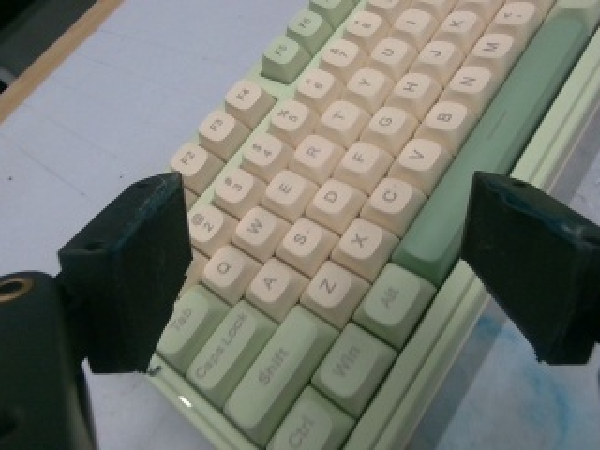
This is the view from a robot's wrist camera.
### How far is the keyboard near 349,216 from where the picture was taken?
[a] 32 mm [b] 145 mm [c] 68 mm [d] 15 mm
b

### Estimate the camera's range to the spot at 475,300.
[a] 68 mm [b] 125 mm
b

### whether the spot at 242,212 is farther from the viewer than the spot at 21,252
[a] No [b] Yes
a

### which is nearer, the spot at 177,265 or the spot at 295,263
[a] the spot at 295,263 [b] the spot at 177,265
b

